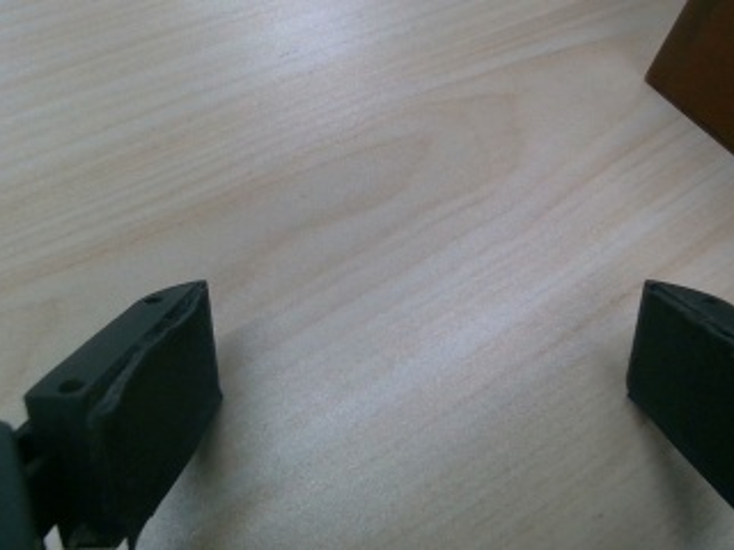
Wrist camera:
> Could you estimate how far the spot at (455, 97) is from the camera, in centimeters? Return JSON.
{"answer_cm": 15}
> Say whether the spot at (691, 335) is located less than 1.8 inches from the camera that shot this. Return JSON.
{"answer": false}
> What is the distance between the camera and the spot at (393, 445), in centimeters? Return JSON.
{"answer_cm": 10}
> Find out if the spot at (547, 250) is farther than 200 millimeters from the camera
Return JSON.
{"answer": false}
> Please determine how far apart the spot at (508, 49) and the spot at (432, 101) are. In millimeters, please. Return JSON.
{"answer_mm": 34}
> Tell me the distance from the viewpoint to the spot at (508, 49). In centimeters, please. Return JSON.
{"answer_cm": 15}
